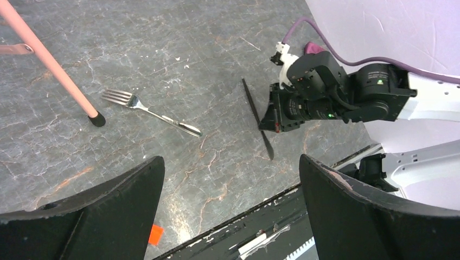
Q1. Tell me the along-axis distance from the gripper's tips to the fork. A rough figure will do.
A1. 225 mm

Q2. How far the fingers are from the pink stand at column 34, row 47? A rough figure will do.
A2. 260 mm

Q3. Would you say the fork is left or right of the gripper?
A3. left

